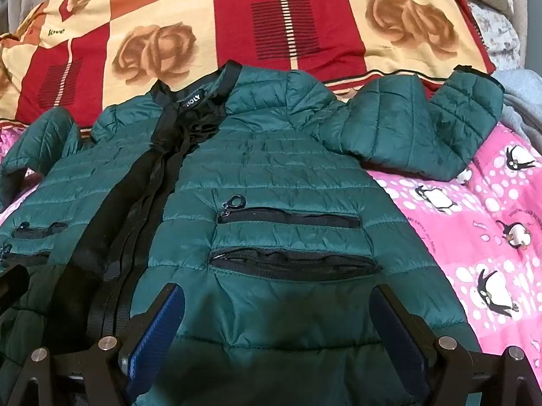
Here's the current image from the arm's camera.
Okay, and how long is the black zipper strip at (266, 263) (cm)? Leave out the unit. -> 11.3
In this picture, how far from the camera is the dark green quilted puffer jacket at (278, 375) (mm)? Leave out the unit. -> 118
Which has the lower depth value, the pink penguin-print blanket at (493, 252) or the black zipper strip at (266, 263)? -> black zipper strip
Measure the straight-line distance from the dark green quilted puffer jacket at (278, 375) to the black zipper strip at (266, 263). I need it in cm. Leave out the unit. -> 7.3
